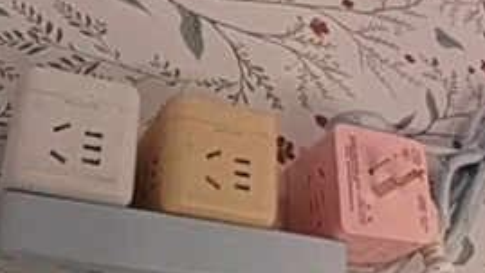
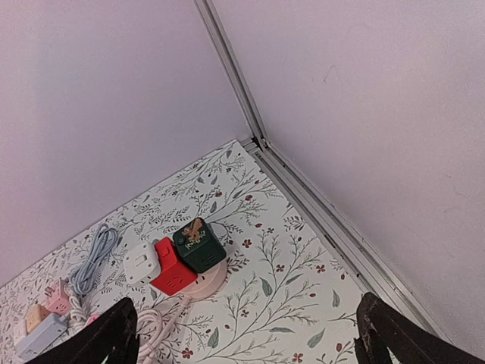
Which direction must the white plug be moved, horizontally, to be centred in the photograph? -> Right.
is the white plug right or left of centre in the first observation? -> Left.
